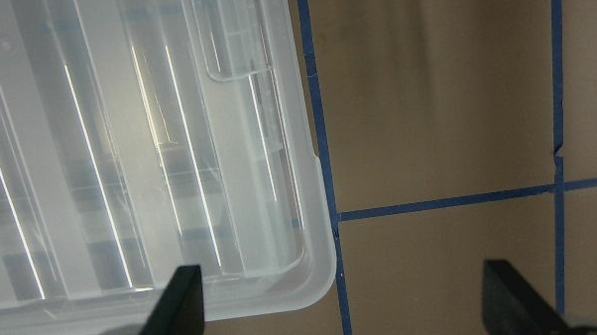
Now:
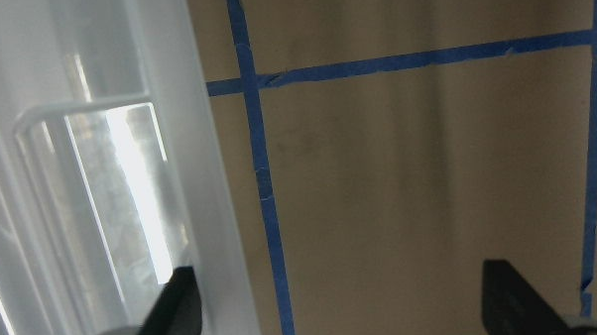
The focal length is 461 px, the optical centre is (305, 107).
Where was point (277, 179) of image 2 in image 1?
[319, 61]
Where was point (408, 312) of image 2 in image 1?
[418, 169]
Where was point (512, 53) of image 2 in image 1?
out of view
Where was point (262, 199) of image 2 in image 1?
[308, 76]
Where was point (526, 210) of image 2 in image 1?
[506, 86]
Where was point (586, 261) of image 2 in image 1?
[556, 129]
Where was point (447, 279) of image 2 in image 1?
[448, 142]
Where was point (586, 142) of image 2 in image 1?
[550, 31]
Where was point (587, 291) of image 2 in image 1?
[559, 155]
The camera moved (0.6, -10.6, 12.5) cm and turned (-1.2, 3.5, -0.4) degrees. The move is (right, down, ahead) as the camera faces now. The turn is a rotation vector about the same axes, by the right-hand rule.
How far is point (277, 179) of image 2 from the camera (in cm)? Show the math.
Match in image 1: (319, 61)
Lens distortion: small
Without the rotation = (319, 61) rotated by (1.2, -3.5, 0.4) degrees = (291, 51)
Disparity in y = 51 - 179 = -128 px
Pixels from centre = 51 - 107 = -56 px
Depth = (focal length · move down - pixels from centre · move ahead) / disparity = (461 · (-10.6) - (-56) · 12.5) / (-128) = (-4886.6 - (-700)) / (-128) = -4186.6 / (-128) = 32.7 cm
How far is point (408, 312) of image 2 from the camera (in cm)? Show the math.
Match in image 1: (418, 169)
Lens distortion: small
Without the rotation = (418, 169) rotated by (1.2, -3.5, 0.4) degrees = (388, 159)
Disparity in y = 159 - 312 = -153 px
Pixels from centre = 159 - 107 = 52 px
Depth = (focal length · move down - pixels from centre · move ahead) / disparity = (461 · (-10.6) - 52 · 12.5) / (-153) = (-4886.6 - 650) / (-153) = -5536.6 / (-153) = 36.2 cm
